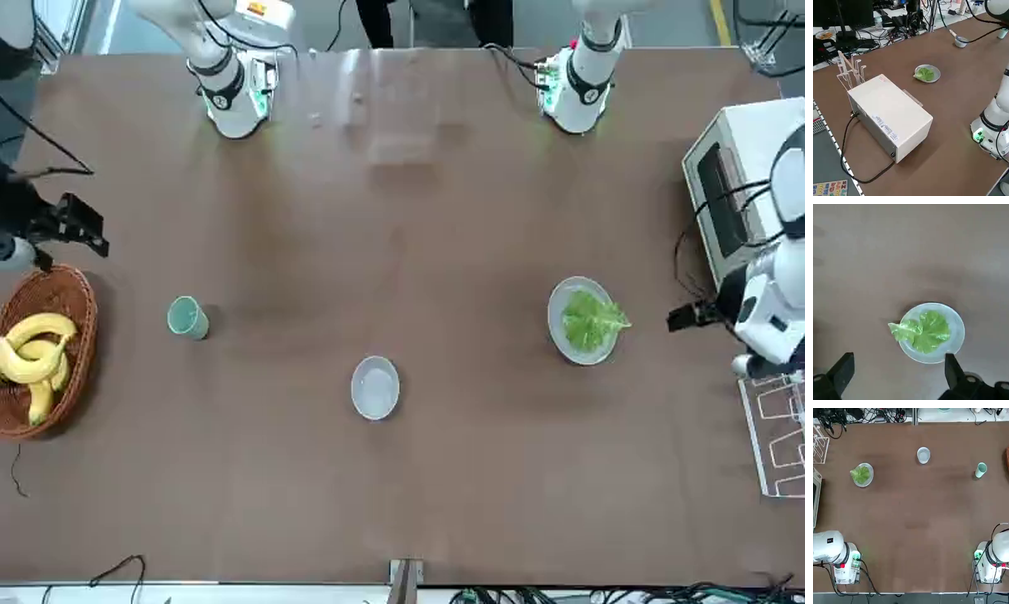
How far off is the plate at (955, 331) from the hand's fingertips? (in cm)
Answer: 31.9
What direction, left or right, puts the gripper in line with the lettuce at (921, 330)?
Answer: right
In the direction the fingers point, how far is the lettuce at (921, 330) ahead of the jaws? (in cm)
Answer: 28.4
